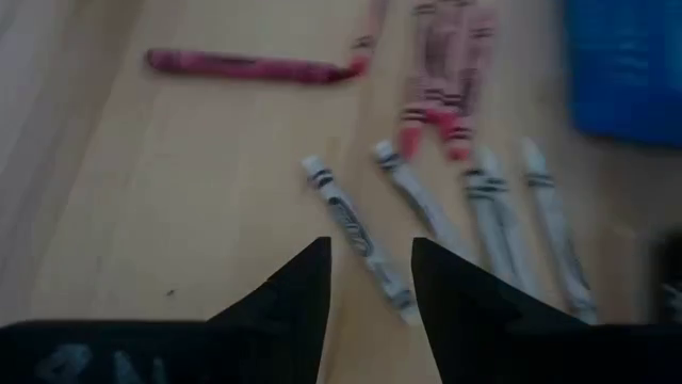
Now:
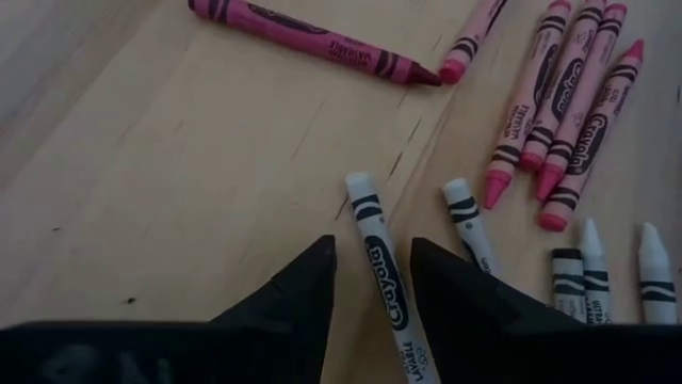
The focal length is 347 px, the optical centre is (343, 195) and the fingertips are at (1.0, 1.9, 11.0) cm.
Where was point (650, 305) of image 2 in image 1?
[534, 189]
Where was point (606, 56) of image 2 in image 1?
[469, 24]
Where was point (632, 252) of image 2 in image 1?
[517, 159]
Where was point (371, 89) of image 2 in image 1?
[301, 93]
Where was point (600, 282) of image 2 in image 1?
[500, 186]
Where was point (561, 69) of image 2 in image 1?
[439, 42]
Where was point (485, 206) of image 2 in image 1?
[406, 154]
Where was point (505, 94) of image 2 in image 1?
[402, 71]
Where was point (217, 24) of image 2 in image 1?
[172, 73]
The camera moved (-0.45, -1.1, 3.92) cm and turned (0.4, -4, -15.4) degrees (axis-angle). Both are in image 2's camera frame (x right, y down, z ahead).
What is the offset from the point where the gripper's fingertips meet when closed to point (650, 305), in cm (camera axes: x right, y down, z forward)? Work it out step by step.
Match in image 1: (534, 189)
Lens distortion: small
With the camera's turn undone = (534, 189) rotated by (-0.4, 4, 15.4) degrees = (561, 248)
Parallax in x = 561 - 650 = -89 px
Pixels from centre = 561 - 343 = 218 px
Depth = (focal length * move right - pixels from centre * move ahead) / parallax = (347 * (-0.45) - 218 * 3.92) / (-89) = (-156.15 - 854.56) / (-89) = -1010.71 / (-89) = 11.4 cm
Right of the camera ~ 10.3 cm
Down from the camera ~ 3.7 cm
From the fingertips = (right, down, depth) - fingertips = (10.3, 3.7, 11.4) - (1.0, 1.9, 11.0) = (9.3, 1.8, 0.4) cm
Between the fingers? no
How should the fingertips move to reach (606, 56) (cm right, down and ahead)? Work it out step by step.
Match in image 1: (469, 24)
Lens distortion: small
With the camera's turn undone = (469, 24) rotated by (-0.4, 4, 15.4) degrees = (539, 65)
Parallax in x = 539 - 606 = -67 px
Pixels from centre = 539 - 343 = 196 px
Depth = (focal length * move right - pixels from centre * move ahead) / parallax = (347 * (-0.45) - 196 * 3.92) / (-67) = (-156.15 - 768.32) / (-67) = -924.47 / (-67) = 13.8 cm
Right of the camera ~ 10.7 cm
Down from the camera ~ -5.6 cm
From the fingertips = (right, down, depth) - fingertips = (10.7, -5.6, 13.8) - (1.0, 1.9, 11.0) = (9.7, -7.5, 2.8) cm
Between the fingers? no
